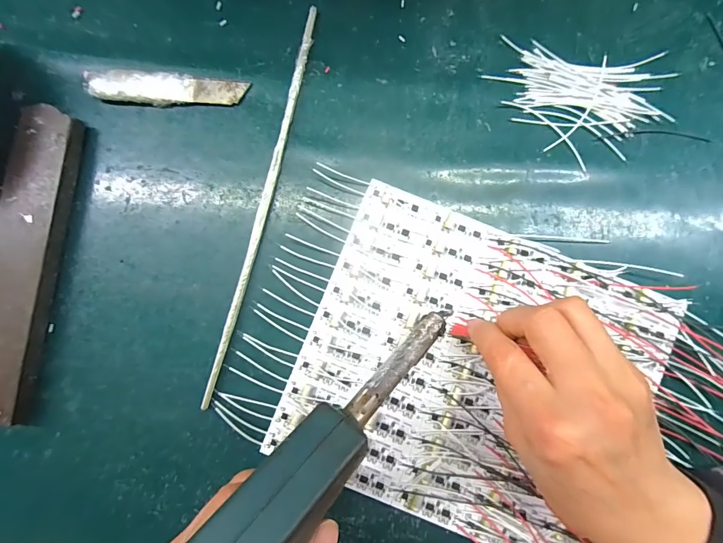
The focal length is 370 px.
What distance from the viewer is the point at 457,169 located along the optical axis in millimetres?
261

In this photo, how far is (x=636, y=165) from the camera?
26.3 centimetres

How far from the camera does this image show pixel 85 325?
249mm

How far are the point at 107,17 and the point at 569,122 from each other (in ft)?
1.072

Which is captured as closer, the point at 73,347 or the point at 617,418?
the point at 617,418

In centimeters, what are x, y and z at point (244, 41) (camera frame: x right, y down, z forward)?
(-8.1, -15.9, 25.9)

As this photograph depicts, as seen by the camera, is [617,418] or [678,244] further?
[678,244]

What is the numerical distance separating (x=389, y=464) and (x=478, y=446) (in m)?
0.060

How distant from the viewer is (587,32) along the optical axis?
0.883 ft

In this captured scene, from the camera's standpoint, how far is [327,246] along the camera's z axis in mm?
253

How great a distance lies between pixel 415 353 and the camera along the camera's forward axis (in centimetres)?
19.7

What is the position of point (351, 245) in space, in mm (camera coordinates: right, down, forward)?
(-7, -18, 255)

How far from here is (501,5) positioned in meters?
0.269

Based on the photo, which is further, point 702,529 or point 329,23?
point 329,23

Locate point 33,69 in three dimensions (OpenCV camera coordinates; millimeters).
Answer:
(-219, -135, 250)

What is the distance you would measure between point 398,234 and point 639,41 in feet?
0.736

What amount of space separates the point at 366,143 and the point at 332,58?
65mm

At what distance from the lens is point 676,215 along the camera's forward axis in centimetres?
26.1

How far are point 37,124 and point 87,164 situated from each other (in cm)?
3.3

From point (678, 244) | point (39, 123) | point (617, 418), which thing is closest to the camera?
point (617, 418)

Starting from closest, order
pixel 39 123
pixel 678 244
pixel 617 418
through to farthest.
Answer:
pixel 617 418 → pixel 39 123 → pixel 678 244

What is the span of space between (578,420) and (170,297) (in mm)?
243

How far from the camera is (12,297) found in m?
0.228
